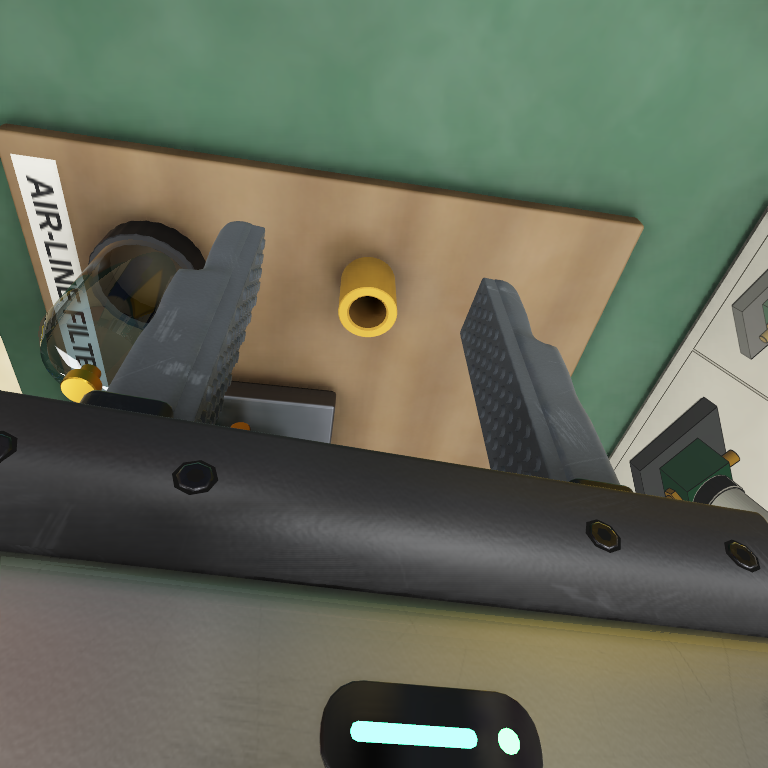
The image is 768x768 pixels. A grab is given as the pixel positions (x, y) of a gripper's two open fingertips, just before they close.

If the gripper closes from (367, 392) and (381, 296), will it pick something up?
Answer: No

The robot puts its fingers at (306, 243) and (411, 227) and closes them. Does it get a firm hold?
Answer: No

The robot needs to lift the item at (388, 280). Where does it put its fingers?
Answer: [[319, 287], [415, 289]]

